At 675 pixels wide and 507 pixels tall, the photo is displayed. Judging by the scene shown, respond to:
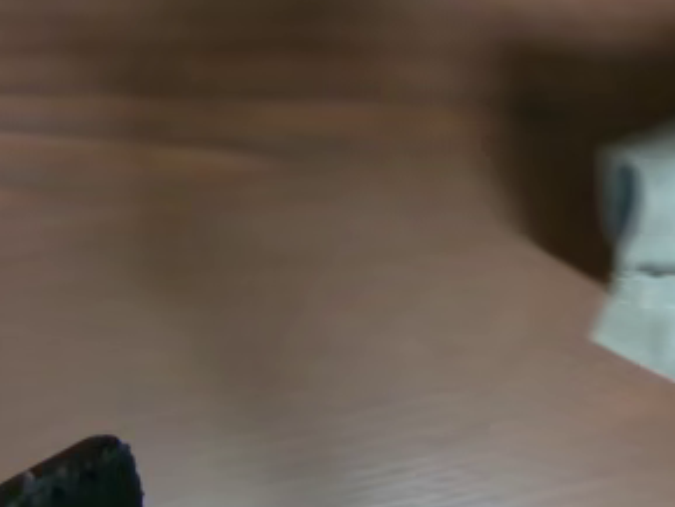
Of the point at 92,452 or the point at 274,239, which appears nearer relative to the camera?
the point at 92,452

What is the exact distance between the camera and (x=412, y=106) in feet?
0.81

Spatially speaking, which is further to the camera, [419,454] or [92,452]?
[419,454]

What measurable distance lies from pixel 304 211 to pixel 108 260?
5.8 cm

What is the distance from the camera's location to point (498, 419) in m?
0.24

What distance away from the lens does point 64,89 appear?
24.2cm

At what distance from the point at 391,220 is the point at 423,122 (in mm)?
34

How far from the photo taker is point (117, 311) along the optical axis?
0.24m

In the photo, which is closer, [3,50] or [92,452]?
[92,452]

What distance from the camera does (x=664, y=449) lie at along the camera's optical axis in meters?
0.24

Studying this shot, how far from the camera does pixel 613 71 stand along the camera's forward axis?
0.25 m

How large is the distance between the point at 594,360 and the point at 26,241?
6.97 inches

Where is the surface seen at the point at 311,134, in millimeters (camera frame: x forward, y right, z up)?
(245, -7, 38)

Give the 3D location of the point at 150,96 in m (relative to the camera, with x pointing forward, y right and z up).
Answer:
(0.243, -0.055, 0.048)

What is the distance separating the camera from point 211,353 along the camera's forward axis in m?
0.24

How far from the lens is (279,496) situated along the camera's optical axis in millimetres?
238

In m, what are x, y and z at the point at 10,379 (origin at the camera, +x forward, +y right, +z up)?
(0.236, -0.089, -0.034)

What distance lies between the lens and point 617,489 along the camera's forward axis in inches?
9.59

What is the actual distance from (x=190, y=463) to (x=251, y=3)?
0.463 ft

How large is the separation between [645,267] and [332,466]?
113mm

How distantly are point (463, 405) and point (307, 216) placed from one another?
78 millimetres
